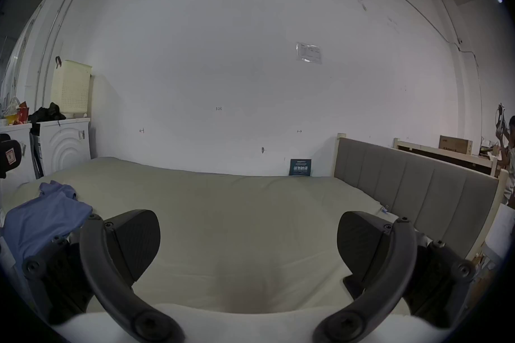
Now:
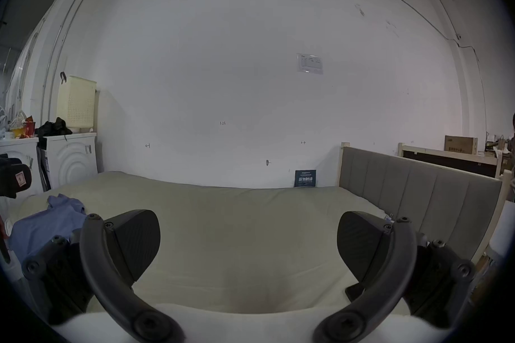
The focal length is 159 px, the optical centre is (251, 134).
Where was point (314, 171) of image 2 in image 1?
[309, 161]
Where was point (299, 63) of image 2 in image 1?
[299, 52]
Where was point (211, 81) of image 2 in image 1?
[208, 65]
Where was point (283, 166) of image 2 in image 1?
[278, 154]
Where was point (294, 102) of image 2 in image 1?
[291, 90]
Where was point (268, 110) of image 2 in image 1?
[265, 97]
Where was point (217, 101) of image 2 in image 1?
[214, 86]
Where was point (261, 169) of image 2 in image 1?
[256, 157]
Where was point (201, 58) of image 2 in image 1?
[199, 42]
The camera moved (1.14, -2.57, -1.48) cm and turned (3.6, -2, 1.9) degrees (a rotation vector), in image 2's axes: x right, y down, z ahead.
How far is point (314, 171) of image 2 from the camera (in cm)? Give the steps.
In image 1: (309, 161)
Lens distortion: small
Corrected for the turn = (309, 161) rotated by (-3.6, 2, -1.9) degrees = (317, 170)
Parallax in x = 317 - 314 = 3 px, too small to triangulate
Estimated depth ≈ 115.2 cm
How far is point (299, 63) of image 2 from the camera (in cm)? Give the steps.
In image 1: (299, 52)
Lens distortion: too large to triangulate
Estimated depth ≈ 113.3 cm
